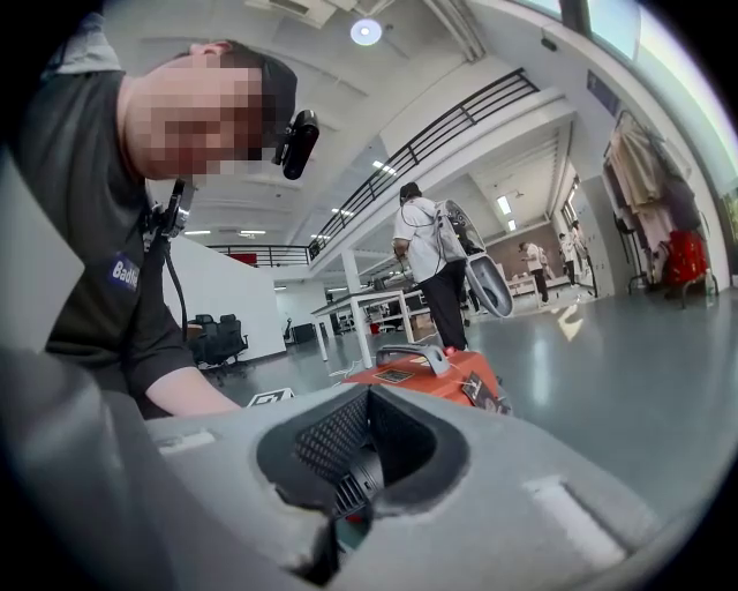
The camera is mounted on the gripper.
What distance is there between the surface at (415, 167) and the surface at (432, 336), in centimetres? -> It comes to 280.4 cm.
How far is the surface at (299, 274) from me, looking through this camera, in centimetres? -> I'd say 585.8 cm.
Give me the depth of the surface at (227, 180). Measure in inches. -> The surface at (227, 180) sits about 171.4 in away.
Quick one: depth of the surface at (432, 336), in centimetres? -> Close to 235.4 cm.
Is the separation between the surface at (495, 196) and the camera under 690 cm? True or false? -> True
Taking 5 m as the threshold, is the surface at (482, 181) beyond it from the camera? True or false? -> False
